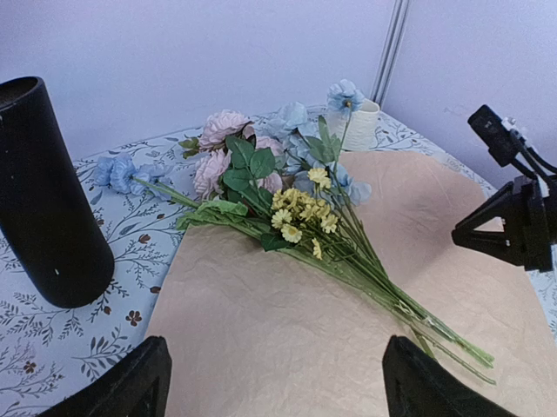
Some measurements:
To group a napkin with the black vase, which side of the photo, right or left, should it be placed on?
a: right b: left
b
To touch the green leaf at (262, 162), would the camera have to travel farther than the black vase is from it?
a: yes b: no
a
If the black vase were shoved to the left across the picture, would it head toward the edge or the middle?
a: the middle b: the edge
b
Is it true that the black vase is closer to the camera than the pale blue bloom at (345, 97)?
a: yes b: no
a
If the gripper must move toward the pale blue bloom, should it shift right or left in the camera image?
a: left b: right
b
